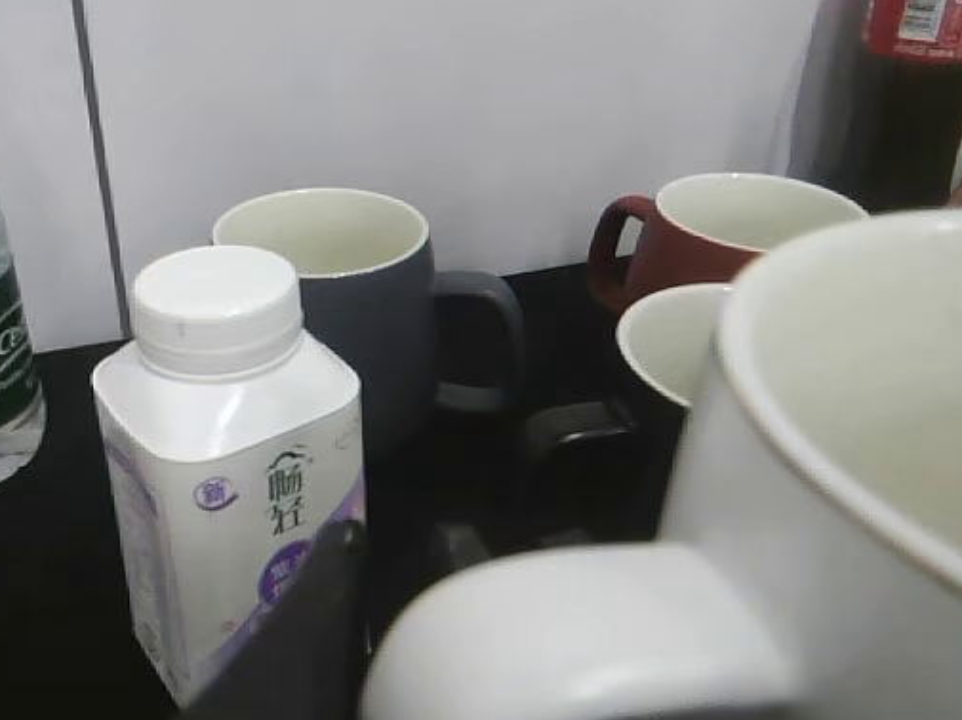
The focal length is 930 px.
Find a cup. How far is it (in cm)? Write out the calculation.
Location: (726, 206)
Endpoints: (589, 262), (835, 193)
Size in the image = √((835 − 589)² + (262 − 193)²) = 255 px
True size ≈ 10.1 cm
Distance from the camera = focal length × true size / size in the image = 930 × 10.1 / 255 = 36.8 cm
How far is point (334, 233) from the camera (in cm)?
36.1
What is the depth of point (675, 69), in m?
0.46
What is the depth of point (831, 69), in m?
0.49
